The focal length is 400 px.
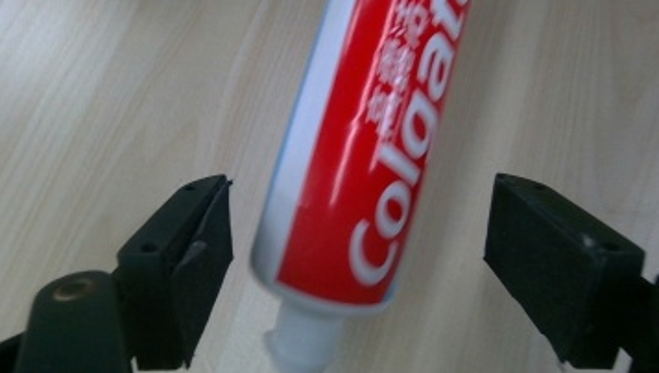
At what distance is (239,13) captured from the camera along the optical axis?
185 mm

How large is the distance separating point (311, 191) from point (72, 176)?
5.36 inches

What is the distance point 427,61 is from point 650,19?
128 millimetres

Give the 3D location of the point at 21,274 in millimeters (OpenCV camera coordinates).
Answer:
(-133, 38, 170)

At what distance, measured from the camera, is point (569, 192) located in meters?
0.151

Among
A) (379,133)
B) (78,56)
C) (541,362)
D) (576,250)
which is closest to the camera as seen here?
(576,250)

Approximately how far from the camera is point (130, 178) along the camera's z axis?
173 millimetres

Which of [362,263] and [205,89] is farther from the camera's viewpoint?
[205,89]

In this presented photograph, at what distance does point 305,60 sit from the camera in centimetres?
17.6

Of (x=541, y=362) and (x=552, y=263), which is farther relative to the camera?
(x=541, y=362)

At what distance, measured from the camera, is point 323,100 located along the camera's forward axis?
0.306ft

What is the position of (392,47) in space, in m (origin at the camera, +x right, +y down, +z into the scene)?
(0.015, -0.033, 0.095)

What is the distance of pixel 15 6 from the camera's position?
0.661 feet

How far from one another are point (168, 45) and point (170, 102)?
3.0 cm

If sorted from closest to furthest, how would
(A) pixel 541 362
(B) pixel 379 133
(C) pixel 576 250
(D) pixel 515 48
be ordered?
(C) pixel 576 250 → (B) pixel 379 133 → (A) pixel 541 362 → (D) pixel 515 48

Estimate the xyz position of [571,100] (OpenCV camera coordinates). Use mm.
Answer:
(95, -34, 158)

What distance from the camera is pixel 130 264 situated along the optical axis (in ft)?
0.206

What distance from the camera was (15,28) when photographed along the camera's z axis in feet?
0.651

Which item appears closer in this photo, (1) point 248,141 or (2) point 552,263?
(2) point 552,263

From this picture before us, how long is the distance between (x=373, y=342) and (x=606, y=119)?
123 mm

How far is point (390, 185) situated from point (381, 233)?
0.48 inches

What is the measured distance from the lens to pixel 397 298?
152 millimetres
